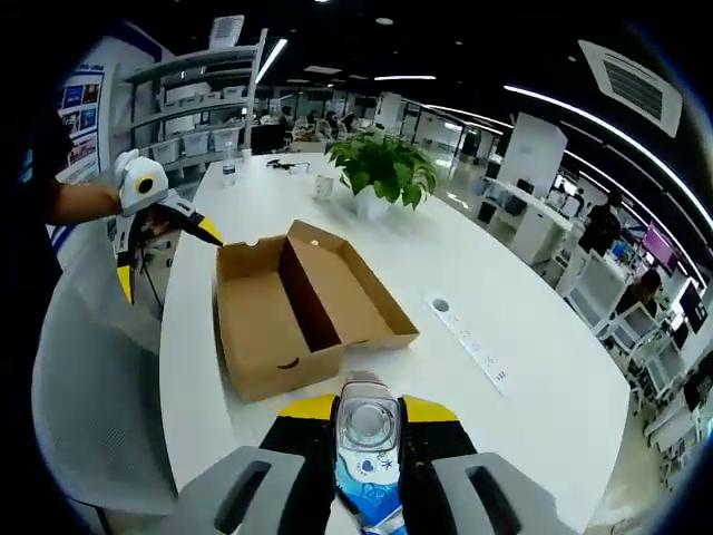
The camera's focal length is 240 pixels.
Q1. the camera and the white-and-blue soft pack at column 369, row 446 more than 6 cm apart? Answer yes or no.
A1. Yes

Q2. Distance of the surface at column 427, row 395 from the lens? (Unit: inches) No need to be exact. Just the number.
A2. 14

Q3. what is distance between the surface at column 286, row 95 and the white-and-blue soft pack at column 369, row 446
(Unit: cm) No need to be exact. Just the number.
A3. 743

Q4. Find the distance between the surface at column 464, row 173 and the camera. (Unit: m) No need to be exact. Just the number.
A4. 4.82

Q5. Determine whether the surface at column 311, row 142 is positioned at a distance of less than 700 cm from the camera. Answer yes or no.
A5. Yes

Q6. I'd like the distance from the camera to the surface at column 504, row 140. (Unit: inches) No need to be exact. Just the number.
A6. 164

